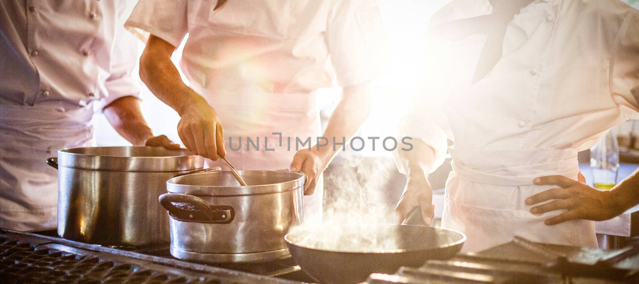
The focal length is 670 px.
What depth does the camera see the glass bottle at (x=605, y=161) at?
~2.30 meters.
